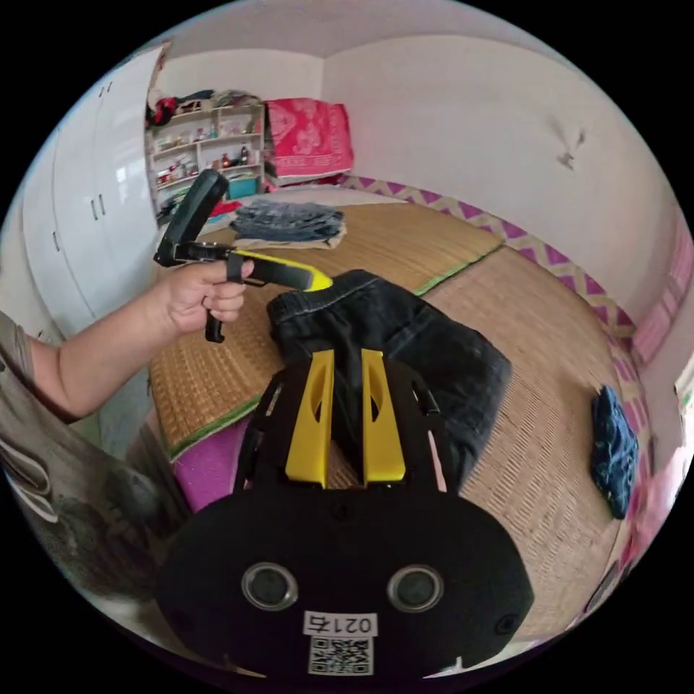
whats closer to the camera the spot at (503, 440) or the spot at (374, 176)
The spot at (503, 440).

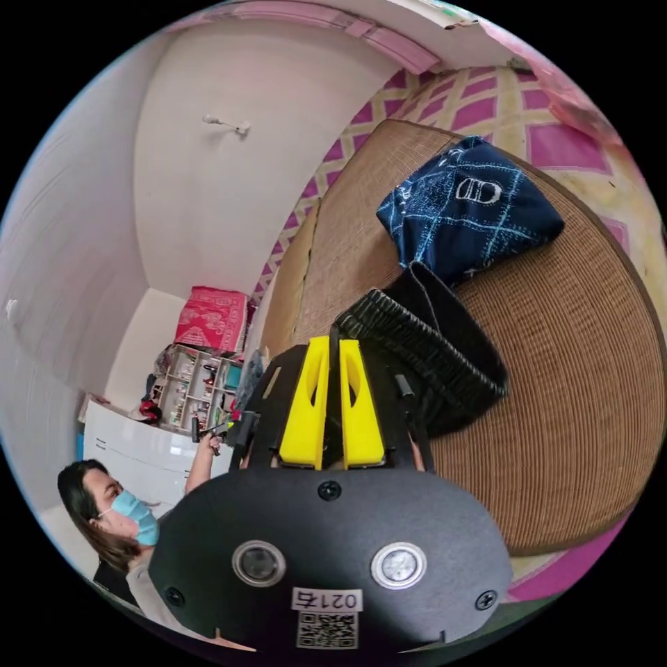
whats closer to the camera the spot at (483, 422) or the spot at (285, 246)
The spot at (483, 422).

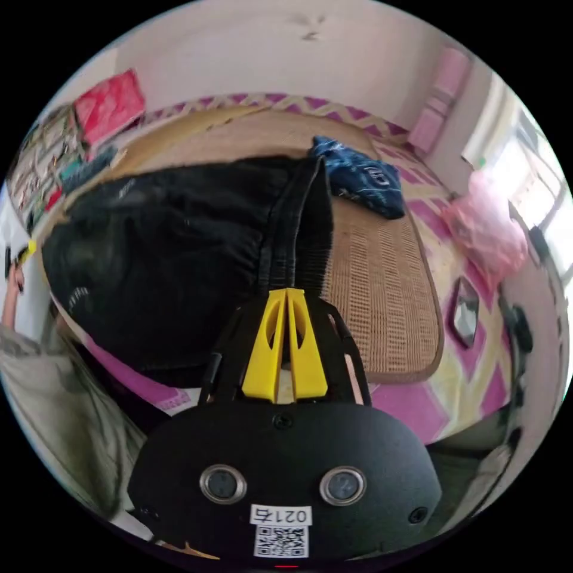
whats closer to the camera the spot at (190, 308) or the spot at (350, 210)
The spot at (190, 308).

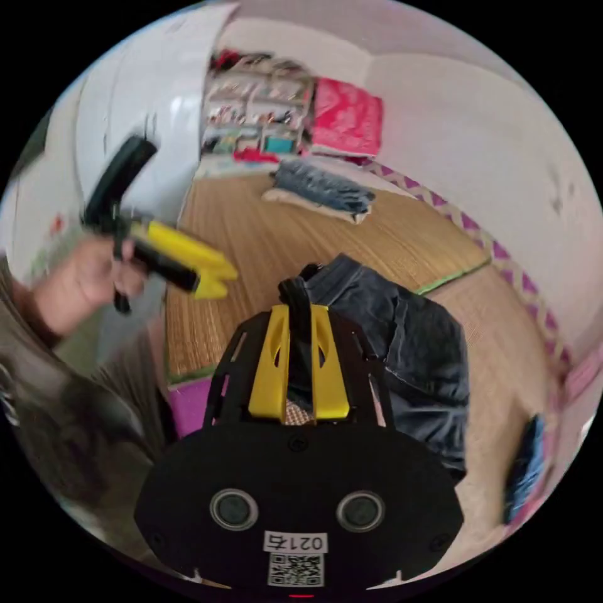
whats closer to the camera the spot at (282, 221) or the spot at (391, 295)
The spot at (391, 295).

